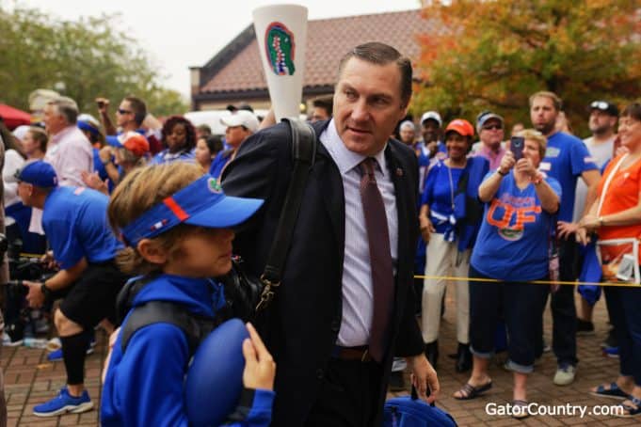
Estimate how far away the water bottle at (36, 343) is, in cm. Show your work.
Opposite edges: (22, 342), (47, 343)
Actual size ≈ 27.1 cm
Size in pixels = √((47 − 22)² + (343 − 342)²) = 25 px
Focal length ≈ 600 px
Depth = focal length × actual size ÷ size in pixels = 600 × 27.1 ÷ 25 = 650.4 cm
